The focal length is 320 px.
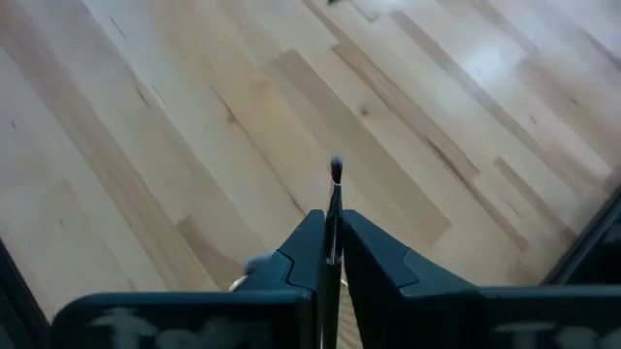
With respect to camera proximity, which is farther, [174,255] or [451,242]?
[451,242]

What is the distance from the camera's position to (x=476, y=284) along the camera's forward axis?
25.3 cm

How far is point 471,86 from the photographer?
12.54 inches

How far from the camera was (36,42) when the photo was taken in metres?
0.273

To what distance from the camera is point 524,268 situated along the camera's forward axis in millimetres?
263

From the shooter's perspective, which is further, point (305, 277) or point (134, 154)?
point (134, 154)

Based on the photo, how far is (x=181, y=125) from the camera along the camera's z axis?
26.5cm

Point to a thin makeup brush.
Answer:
[334,194]

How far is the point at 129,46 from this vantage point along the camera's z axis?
0.931 ft

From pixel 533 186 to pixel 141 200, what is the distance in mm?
339

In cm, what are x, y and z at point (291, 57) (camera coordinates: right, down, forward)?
(-1.6, -10.9, 30.2)

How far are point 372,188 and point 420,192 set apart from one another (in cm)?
4.3

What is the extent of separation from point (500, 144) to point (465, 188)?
63mm

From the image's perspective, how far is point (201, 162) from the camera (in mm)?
257

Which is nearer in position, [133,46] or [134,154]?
[134,154]

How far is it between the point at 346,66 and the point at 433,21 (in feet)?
0.393

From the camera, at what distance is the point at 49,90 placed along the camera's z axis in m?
0.260

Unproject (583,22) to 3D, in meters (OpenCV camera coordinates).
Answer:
(0.323, -0.176, 0.370)
